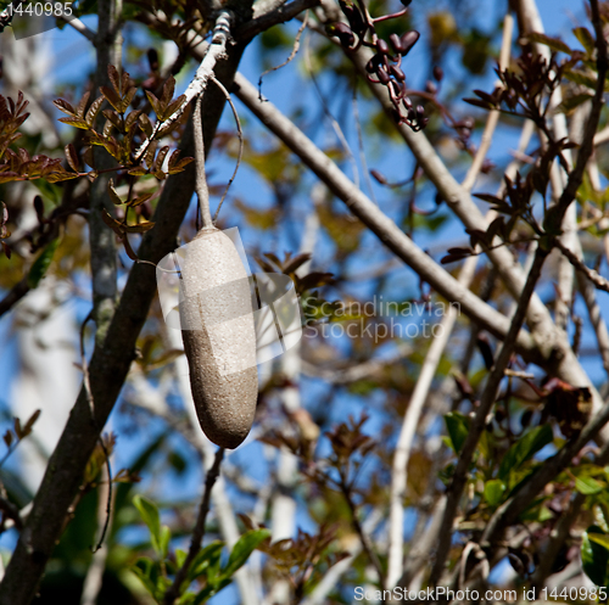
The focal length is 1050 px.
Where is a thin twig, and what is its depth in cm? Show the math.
Position in the image: (481, 418)
Opposite edges: (430, 583), (540, 247)
Apparent size = √((540 − 430)² + (583 − 247)²) = 354 px
Actual size ≈ 68.7 cm
Depth = focal length × actual size ÷ apparent size = 1050 × 68.7 ÷ 354 = 203.8 cm
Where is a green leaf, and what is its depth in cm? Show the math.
Position in the image: (525, 449)
Opposite edges: (499, 472), (549, 426)
Apparent size = √((549 − 499)² + (472 − 426)²) = 68 px
Actual size ≈ 14.0 cm
Depth = focal length × actual size ÷ apparent size = 1050 × 14.0 ÷ 68 = 216.2 cm
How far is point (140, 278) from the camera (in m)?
1.90
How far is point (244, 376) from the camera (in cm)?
150.3
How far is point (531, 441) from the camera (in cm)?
213.8
